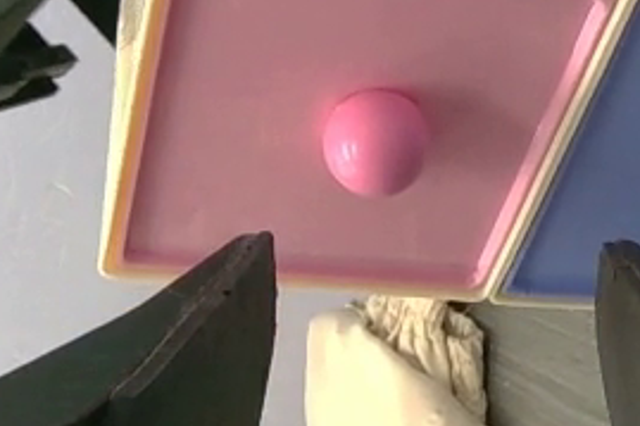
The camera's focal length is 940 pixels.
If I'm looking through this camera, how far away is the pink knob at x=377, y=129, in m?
0.16 metres
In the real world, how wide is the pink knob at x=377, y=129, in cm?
2 centimetres
